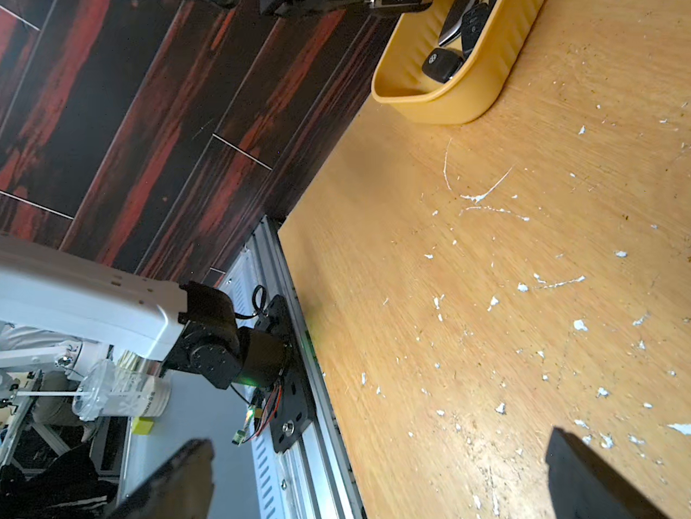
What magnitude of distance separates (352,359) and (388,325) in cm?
5.7

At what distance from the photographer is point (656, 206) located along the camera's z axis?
227 mm

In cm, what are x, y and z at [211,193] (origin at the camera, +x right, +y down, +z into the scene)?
(-23.7, -11.0, 66.6)

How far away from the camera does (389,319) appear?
1.253ft

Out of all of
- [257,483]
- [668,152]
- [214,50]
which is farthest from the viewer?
[214,50]

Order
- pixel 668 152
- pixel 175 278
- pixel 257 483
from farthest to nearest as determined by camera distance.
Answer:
pixel 175 278 → pixel 257 483 → pixel 668 152

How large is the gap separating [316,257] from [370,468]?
27.6 cm

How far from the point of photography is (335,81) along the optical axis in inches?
24.57

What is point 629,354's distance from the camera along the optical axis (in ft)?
0.701

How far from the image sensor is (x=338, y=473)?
362 millimetres

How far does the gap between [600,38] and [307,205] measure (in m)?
0.435

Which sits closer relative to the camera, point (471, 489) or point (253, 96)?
point (471, 489)

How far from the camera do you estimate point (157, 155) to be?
604 millimetres

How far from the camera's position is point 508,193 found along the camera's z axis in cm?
31.8

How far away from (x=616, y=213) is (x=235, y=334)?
0.373 meters

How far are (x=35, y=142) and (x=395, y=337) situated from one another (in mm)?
571

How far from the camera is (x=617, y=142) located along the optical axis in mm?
259

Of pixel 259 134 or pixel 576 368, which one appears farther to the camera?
pixel 259 134

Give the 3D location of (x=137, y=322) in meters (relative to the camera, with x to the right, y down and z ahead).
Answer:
(-0.197, 0.055, 0.364)

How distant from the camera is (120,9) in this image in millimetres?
493

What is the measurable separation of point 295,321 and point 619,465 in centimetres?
38.3

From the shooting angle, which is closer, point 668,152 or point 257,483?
point 668,152

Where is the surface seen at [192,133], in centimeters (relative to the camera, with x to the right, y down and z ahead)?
(-24.6, -19.1, 60.3)
